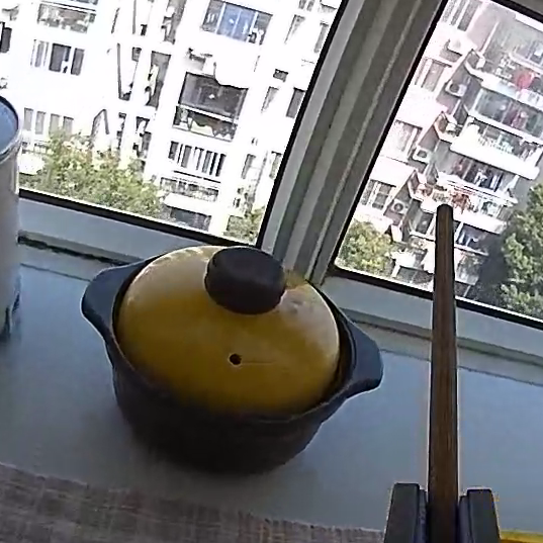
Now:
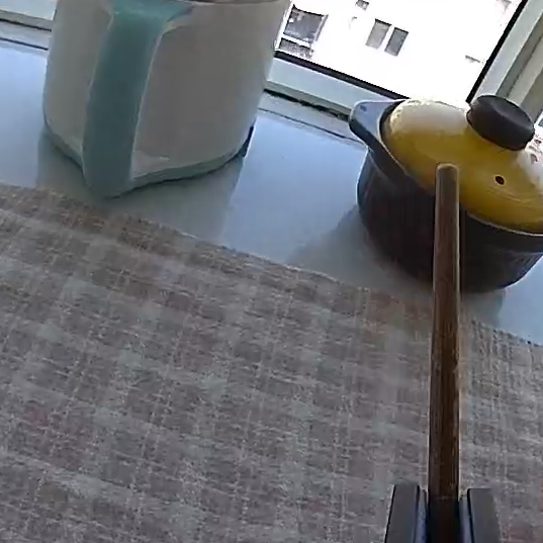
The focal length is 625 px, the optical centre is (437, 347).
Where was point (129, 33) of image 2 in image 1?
out of view
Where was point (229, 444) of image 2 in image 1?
out of view
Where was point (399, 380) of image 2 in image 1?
out of view
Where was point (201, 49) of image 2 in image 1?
out of view
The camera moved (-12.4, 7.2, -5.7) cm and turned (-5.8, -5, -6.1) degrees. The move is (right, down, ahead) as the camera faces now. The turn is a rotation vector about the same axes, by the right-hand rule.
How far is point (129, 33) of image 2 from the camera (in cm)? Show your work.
In image 1: out of view, so can't triangulate
Depth by eye ≈ 27.8 cm
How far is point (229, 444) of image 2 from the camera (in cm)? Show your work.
In image 1: out of view, so can't triangulate
Depth by eye ≈ 29.9 cm
